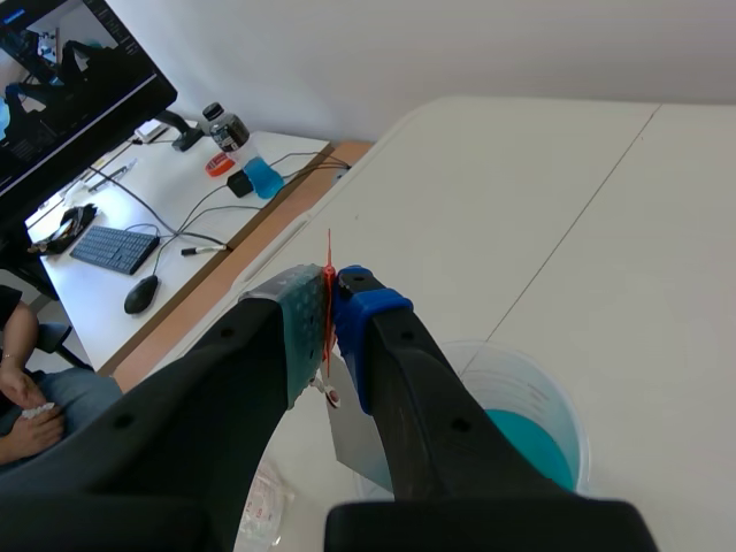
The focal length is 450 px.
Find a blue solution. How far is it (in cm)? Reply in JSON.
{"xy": [267, 181], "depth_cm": 99.7}
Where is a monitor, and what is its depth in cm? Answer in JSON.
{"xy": [81, 85], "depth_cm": 112.2}
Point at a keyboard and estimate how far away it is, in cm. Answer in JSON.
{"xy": [108, 247], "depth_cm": 118.6}
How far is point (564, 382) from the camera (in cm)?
27.4
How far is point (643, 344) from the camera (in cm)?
26.9
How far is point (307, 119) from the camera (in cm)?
110.2
